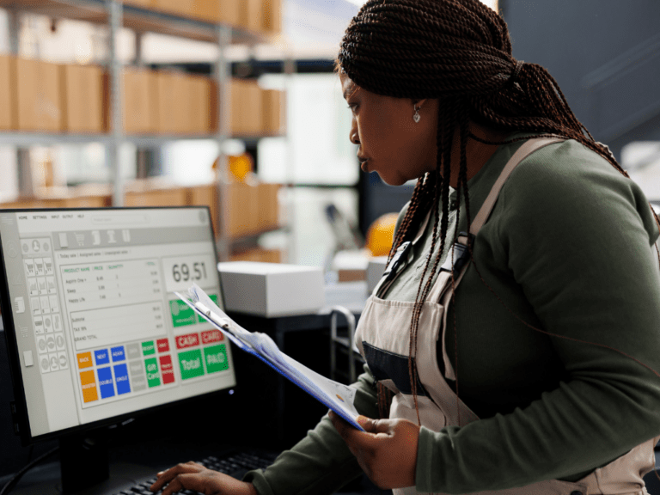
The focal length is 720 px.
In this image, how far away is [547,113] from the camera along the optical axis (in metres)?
0.96

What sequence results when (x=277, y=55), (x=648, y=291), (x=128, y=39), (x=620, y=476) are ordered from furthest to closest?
(x=277, y=55), (x=128, y=39), (x=620, y=476), (x=648, y=291)

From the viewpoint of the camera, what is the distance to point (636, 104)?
580 cm

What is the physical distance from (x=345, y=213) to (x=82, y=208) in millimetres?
5761

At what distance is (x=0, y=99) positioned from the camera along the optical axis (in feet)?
9.32

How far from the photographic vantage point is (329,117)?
7.41 metres

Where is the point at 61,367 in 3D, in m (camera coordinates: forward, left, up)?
(1.04, 0.40, -0.18)

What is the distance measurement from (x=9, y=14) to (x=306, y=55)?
3972 mm

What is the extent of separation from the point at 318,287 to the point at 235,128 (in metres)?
3.38

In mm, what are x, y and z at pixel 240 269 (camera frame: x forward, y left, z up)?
(1445, 181, -44)

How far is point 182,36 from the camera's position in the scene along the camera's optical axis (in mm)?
4509

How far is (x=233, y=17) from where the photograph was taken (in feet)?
14.6

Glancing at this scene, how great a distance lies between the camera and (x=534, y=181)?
32.4 inches

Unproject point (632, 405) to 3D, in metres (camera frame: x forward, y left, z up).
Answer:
(0.77, -0.31, -0.16)

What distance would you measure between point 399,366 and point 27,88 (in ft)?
8.32

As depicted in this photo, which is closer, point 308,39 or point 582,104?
point 582,104

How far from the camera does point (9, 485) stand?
3.64ft

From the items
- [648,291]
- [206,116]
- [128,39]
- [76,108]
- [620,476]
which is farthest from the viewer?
[128,39]

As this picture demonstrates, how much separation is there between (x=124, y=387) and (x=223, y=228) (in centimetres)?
347

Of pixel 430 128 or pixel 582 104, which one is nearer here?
pixel 430 128

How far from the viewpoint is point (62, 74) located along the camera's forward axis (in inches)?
124

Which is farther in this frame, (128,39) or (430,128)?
(128,39)

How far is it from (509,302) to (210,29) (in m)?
3.84
